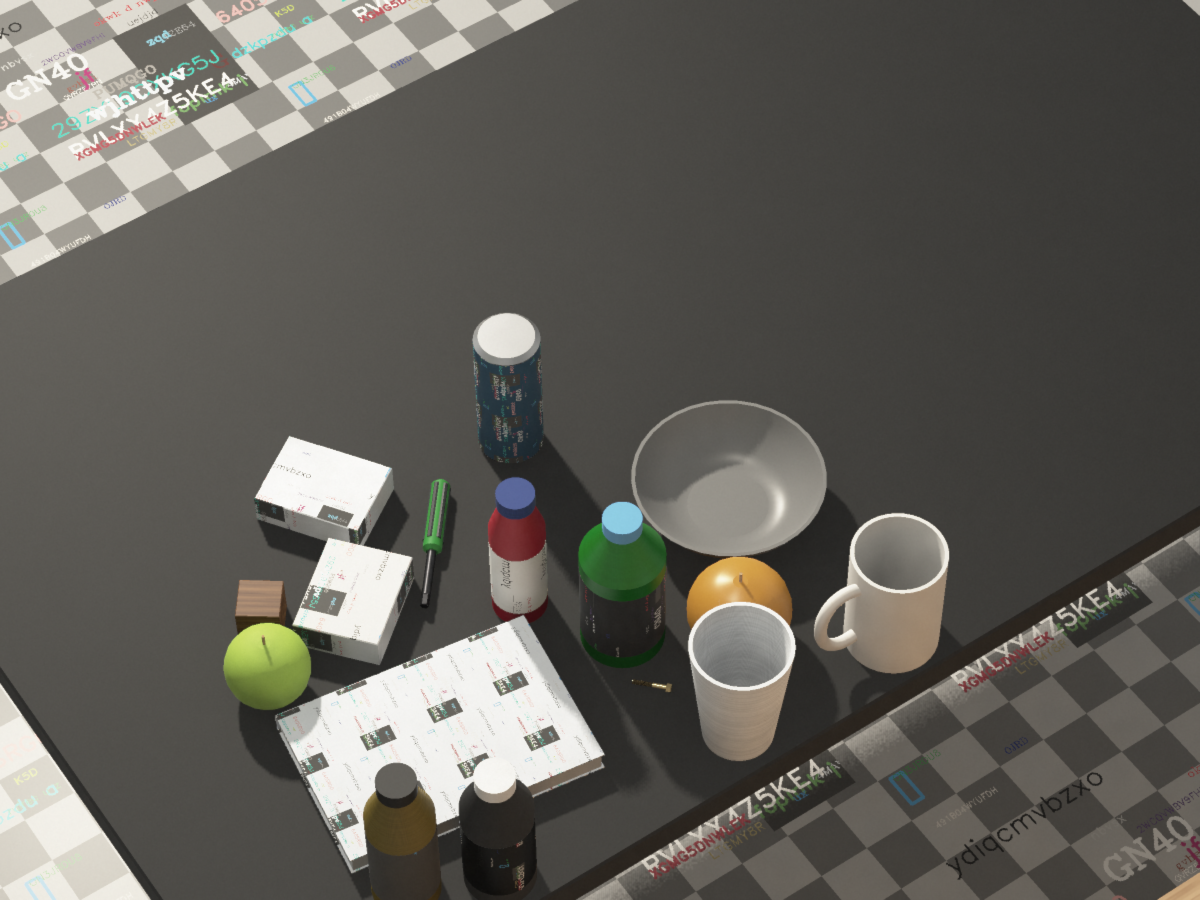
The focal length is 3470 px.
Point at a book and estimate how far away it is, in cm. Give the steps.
Location: (440, 730)
Edges: (311, 795), (565, 689)
Size in pixels = √((565 − 311)² + (795 − 689)²) = 275 px
Physical size ≈ 21.0 cm
Distance from the camera = focal length × physical size ÷ size in pixels = 3470 × 21.0 ÷ 275 = 265.0 cm
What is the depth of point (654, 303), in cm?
290.1
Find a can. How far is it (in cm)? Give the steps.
Location: (508, 387)
Edges: (475, 389), (541, 387)
Size in pixels = √((541 − 475)² + (389 − 387)²) = 66 px
Physical size ≈ 5.2 cm
Distance from the camera = focal length × physical size ÷ size in pixels = 3470 × 5.2 ÷ 66 = 273.4 cm
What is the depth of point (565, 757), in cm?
260.6
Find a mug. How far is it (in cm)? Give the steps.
Location: (890, 595)
Edges: (863, 664), (923, 519)
Size in pixels = √((923 − 863)² + (664 − 519)²) = 157 px
Physical size ≈ 12.5 cm
Distance from the camera = focal length × physical size ÷ size in pixels = 3470 × 12.5 ÷ 157 = 276.3 cm
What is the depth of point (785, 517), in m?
2.75
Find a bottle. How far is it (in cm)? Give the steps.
Location: (497, 833)
Edges: (460, 831), (534, 827)
Size in pixels = √((534 − 460)² + (831 − 827)²) = 74 px
Physical size ≈ 5.3 cm
Distance from the camera = focal length × physical size ÷ size in pixels = 3470 × 5.3 ÷ 74 = 248.5 cm
